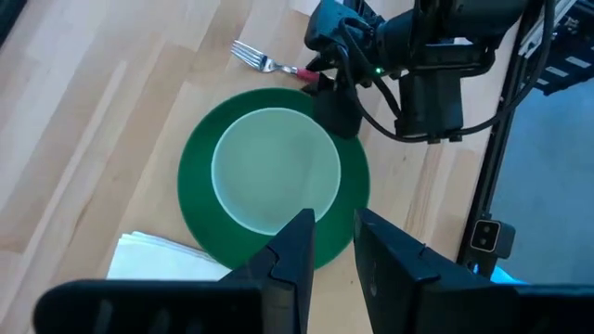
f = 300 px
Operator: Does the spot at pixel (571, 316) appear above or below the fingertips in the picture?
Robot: Below.
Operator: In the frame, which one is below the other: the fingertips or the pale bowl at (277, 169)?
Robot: The fingertips.
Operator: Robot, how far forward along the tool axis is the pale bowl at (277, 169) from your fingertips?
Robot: 29.9 centimeters.
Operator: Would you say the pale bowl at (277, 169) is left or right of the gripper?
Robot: Left.
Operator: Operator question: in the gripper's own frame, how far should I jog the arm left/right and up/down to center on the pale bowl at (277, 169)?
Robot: Left: 4.3 centimeters and down: 8.7 centimeters.
